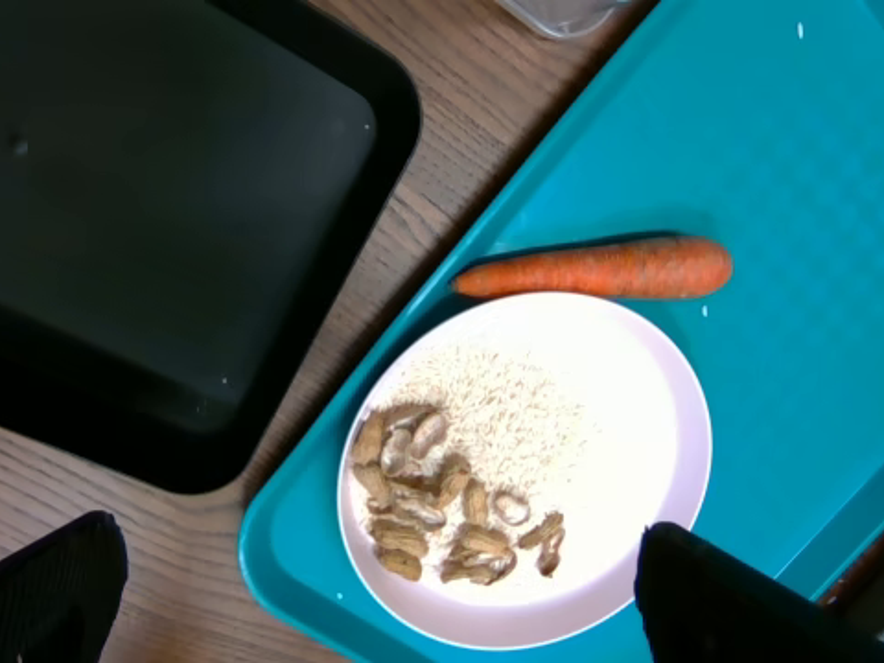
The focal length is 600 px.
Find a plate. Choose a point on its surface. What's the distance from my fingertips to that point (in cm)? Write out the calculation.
Where the fingertips would meet: at (377, 544), depth ≈ 9.5 cm
Plate: at (649, 459), depth ≈ 30.8 cm
Ahead = object depth - fingertip depth = 30.8 - 9.5 = 21.3 cm
Right of the fingertips ≈ 13.9 cm
Down from the fingertips ≈ 3.2 cm
Distance = sqrt(ahead^2 + right^2 + down^2) = sqrt(21.3^2 + 13.9^2 + 3.2^2) = 25.6 cm
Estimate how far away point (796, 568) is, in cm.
34.6
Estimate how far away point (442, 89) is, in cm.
25.4
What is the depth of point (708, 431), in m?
0.293
